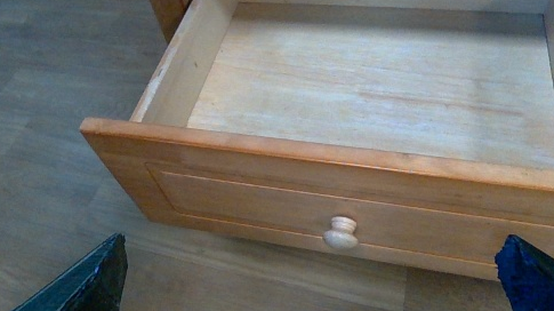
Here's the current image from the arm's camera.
**What's the minimum gripper opening that fits around the drawer knob located at column 338, row 238?
1) 9 centimeters
2) 6 centimeters
3) 2 centimeters
4) 3 centimeters**
3

**How far from the camera would you say the drawer knob located at column 338, row 238 is?
1) 49 centimeters
2) 31 centimeters**
2

